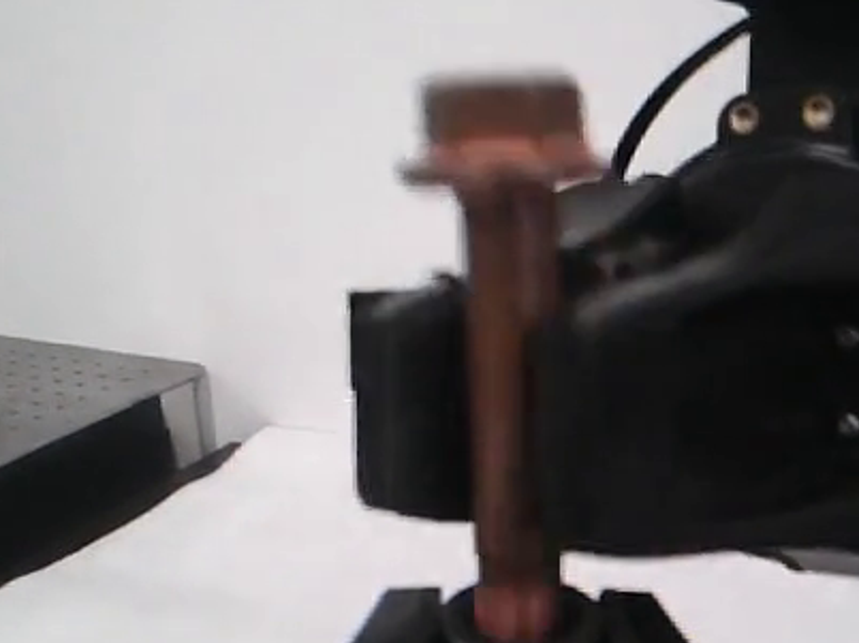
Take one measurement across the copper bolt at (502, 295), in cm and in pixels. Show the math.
True size ~ 5.3 cm
Endpoints: (502, 80), (502, 641)
Size in pixels = 641 - 80 = 561 px
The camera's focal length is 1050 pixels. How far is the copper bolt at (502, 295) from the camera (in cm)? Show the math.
Distance = focal length * true size / size in pixels = 1050 * 5.3 / 561 = 9.9 cm
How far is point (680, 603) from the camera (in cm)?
65.7
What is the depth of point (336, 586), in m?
0.661
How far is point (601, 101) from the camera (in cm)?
65.5
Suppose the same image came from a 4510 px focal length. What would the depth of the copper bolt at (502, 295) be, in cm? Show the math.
Distance = focal length * true size / size in pixels = 4510 * 5.3 / 561 = 42.6 cm
